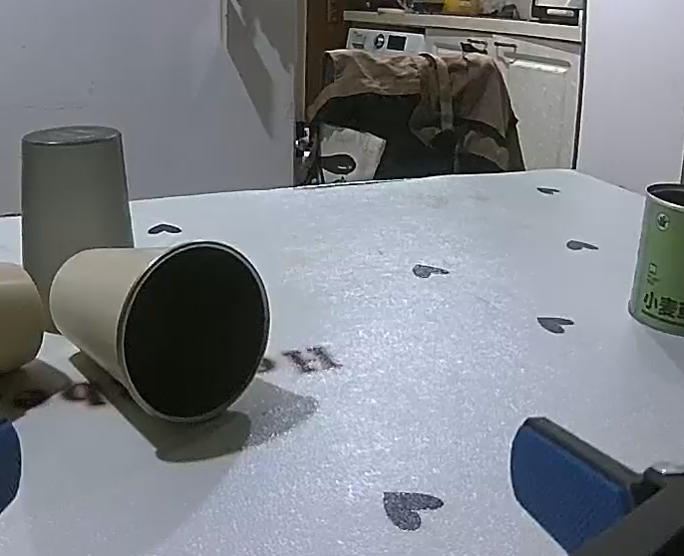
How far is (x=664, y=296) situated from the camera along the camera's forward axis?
45.6cm

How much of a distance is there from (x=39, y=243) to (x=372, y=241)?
280 mm

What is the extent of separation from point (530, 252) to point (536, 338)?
0.548 ft

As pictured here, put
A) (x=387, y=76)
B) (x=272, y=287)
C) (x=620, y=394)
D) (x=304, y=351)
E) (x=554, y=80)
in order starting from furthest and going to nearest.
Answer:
(x=554, y=80)
(x=387, y=76)
(x=272, y=287)
(x=304, y=351)
(x=620, y=394)

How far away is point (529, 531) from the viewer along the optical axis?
10.92 inches

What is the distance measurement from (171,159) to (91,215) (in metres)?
0.919

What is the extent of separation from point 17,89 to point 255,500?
3.546ft

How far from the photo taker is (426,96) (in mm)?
1445

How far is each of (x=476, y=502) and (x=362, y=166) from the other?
1149 mm

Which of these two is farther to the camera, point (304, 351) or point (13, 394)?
point (304, 351)

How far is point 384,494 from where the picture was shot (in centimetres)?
29.9

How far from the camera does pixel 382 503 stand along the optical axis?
0.293 metres

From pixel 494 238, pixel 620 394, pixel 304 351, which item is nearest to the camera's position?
pixel 620 394

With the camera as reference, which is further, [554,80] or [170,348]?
[554,80]

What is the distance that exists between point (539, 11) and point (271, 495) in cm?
230.9

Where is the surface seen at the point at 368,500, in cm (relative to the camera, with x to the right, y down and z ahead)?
(1.2, 9.1, 29.5)

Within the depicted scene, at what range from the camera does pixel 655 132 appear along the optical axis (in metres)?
1.887

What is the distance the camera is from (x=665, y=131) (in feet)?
6.059

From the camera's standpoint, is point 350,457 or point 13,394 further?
point 13,394

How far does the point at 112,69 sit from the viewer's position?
1.210m

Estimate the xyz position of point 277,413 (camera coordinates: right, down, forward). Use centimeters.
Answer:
(-3.1, 6.6, 35.8)

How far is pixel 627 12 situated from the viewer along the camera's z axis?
1.889 metres

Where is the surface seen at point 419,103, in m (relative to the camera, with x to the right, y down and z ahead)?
(0.156, -0.344, 1.446)
